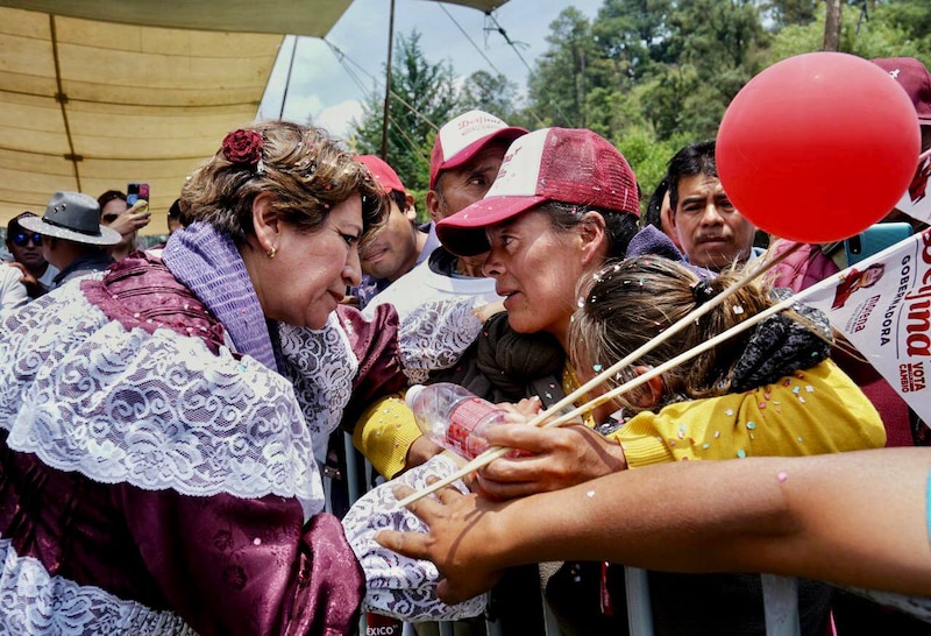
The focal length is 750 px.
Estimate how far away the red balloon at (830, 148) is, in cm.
116.2
